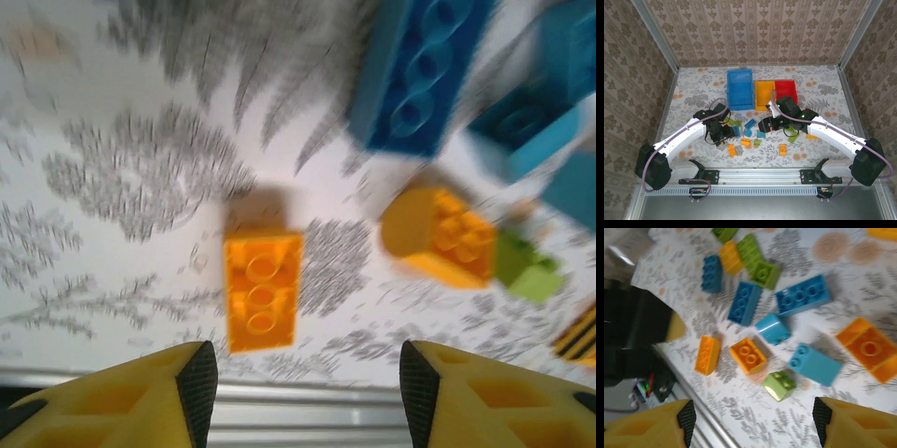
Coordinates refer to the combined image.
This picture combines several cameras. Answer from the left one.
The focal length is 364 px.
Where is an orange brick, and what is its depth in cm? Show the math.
Position in the image: (262, 291)
Endpoints: (226, 291), (297, 291)
Size in the image = 297 - 226 = 71 px
Real size: about 3.1 cm
Distance = focal length * real size / size in the image = 364 * 3.1 / 71 = 15.9 cm
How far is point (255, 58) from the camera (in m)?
0.127
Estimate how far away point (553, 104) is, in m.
0.140
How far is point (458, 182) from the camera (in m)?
0.177
